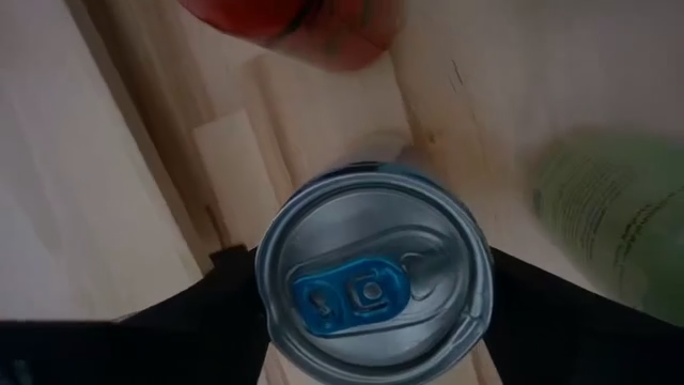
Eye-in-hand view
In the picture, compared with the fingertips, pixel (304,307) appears lower.
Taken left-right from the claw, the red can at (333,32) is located 14 mm to the left.
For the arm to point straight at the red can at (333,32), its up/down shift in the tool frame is 68 mm up.
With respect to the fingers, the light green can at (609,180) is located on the right.
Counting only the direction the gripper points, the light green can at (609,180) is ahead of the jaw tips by 15 mm.
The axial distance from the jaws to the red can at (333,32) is 34 mm.
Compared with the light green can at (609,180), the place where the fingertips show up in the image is lower.
